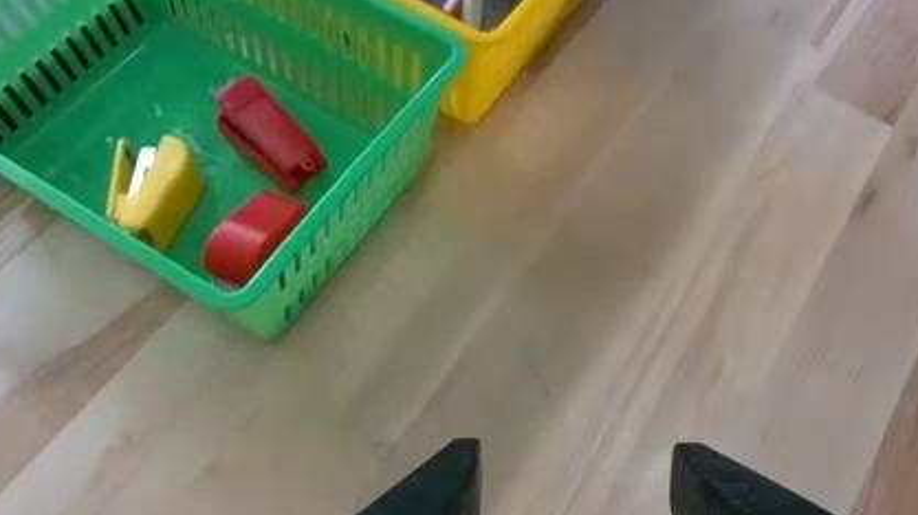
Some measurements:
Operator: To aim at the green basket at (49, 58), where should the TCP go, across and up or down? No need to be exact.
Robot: 18 cm to the left; 7 cm up
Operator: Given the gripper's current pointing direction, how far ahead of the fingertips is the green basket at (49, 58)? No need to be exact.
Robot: 18 cm
